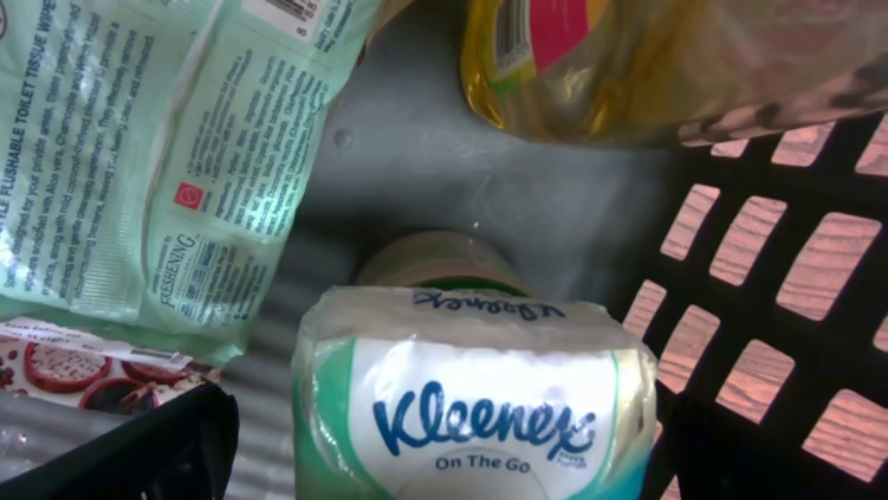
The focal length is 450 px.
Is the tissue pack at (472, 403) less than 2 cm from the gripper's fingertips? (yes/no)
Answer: No.
